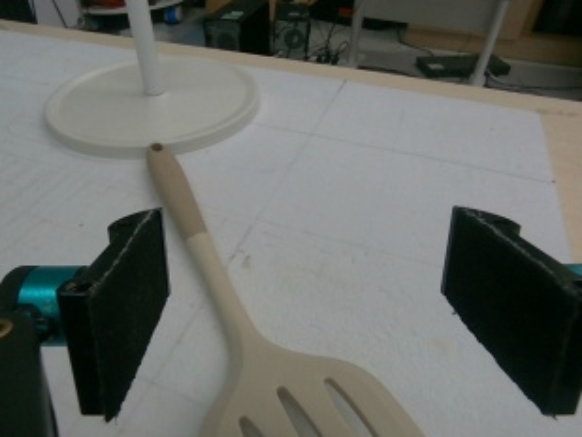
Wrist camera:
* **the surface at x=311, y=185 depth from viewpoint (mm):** 313
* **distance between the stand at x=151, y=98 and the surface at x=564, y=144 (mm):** 401
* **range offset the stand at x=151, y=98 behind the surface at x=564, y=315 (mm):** 324
